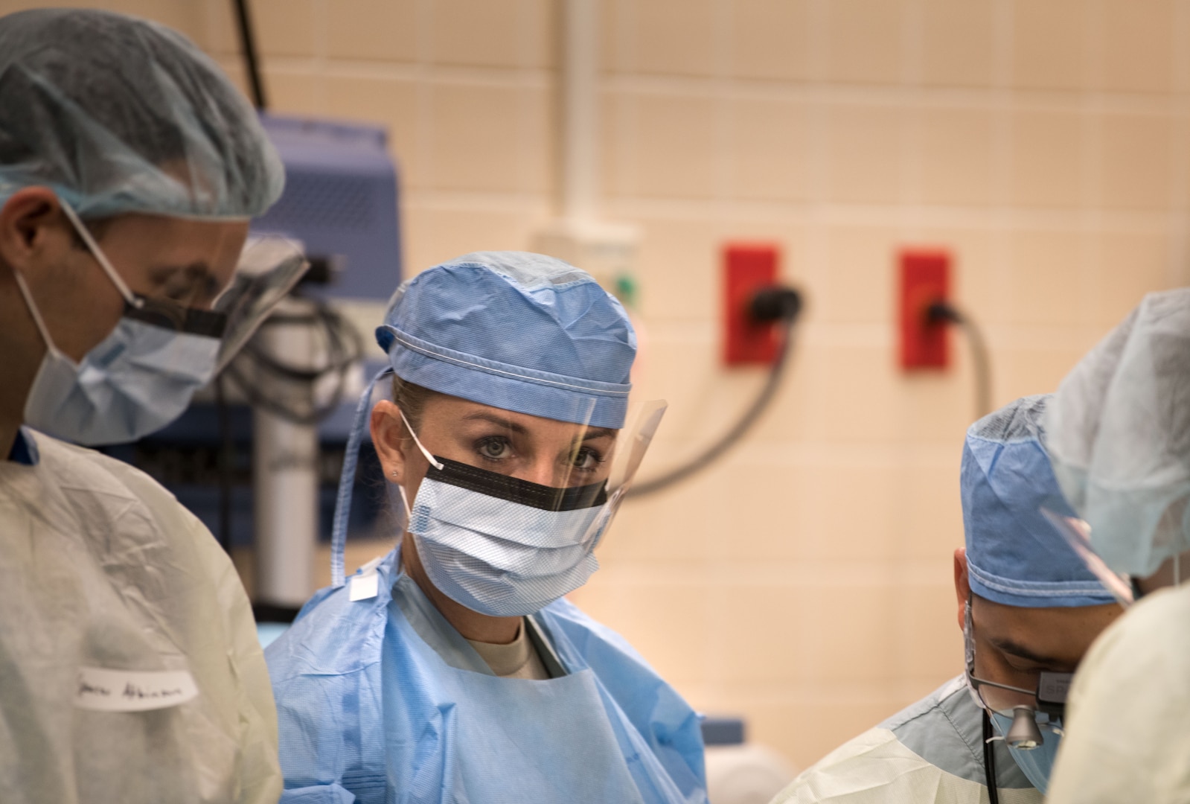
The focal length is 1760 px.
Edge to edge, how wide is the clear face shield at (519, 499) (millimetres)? roughly 208 mm
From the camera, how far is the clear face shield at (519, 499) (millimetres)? roughly 1277 mm
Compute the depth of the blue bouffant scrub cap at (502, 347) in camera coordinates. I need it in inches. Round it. roughly 51 in
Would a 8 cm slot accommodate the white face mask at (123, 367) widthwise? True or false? false
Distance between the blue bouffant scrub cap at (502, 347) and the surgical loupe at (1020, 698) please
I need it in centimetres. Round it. roughly 44 cm
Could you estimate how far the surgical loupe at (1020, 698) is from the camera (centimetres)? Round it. roughly 119 cm
